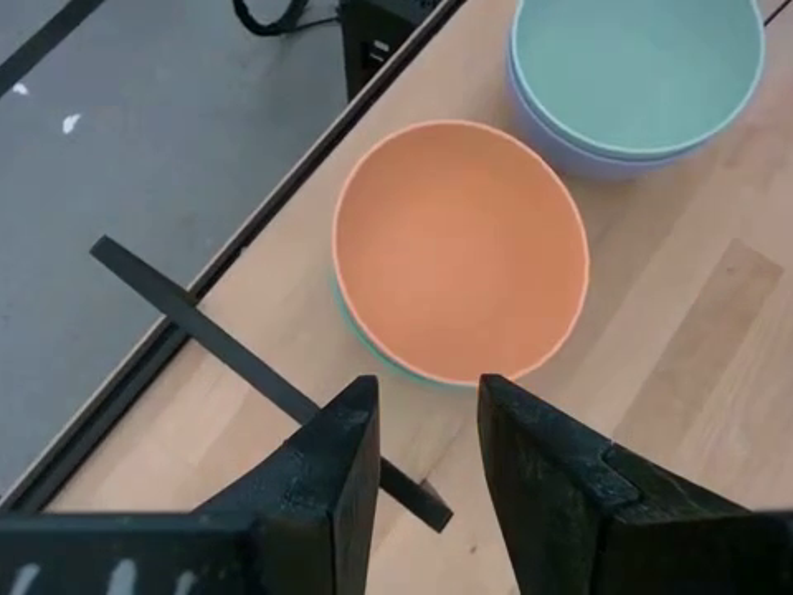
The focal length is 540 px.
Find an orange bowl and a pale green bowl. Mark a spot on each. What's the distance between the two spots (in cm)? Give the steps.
Orange bowl: at (461, 248), depth ≈ 34.7 cm
Pale green bowl: at (635, 68), depth ≈ 37.4 cm
Gap in the image plane ≈ 18.2 cm
Depth gap = 37.4 − 34.7 = 2.7 cm
Distance = √(gap in the image plane² + depth gap²) = √(18.2² + 2.7²) = 18.4 cm
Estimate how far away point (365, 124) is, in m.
0.412
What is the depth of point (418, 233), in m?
0.334
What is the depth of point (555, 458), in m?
0.067
